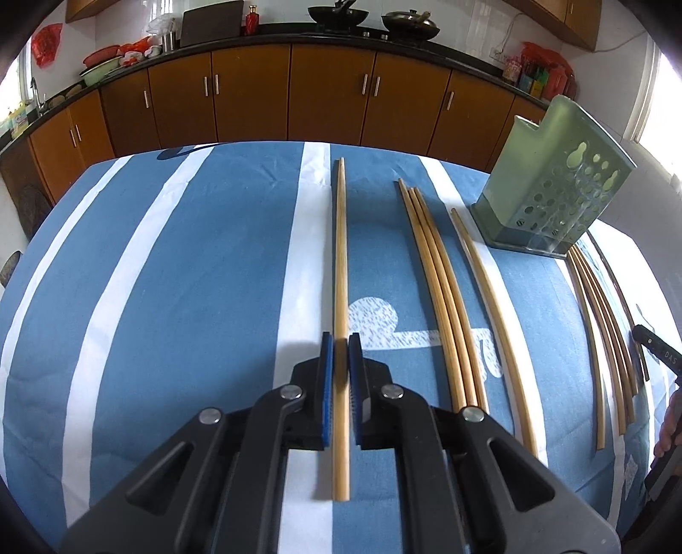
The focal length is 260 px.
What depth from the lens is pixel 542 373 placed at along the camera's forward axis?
12.5 centimetres

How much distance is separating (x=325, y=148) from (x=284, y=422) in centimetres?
25.5

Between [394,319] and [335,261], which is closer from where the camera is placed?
[394,319]

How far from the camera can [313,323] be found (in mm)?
133

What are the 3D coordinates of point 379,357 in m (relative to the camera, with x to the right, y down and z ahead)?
(0.020, 0.040, 0.126)

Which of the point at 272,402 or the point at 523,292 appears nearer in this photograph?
the point at 272,402

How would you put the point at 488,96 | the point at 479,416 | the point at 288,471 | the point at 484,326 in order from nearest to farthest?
the point at 479,416
the point at 288,471
the point at 484,326
the point at 488,96

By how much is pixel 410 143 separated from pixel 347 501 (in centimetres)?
141.5

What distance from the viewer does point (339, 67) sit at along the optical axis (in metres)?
0.87

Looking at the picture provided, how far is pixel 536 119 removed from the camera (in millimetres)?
961

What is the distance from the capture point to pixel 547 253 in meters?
0.20

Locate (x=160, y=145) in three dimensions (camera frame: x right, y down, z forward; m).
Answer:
(-0.985, -0.729, 1.054)

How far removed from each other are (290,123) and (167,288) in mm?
1222

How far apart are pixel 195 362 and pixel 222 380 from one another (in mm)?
17

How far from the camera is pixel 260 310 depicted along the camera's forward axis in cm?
13.3

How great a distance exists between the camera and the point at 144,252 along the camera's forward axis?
0.476ft

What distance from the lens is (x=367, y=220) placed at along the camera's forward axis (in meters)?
0.19
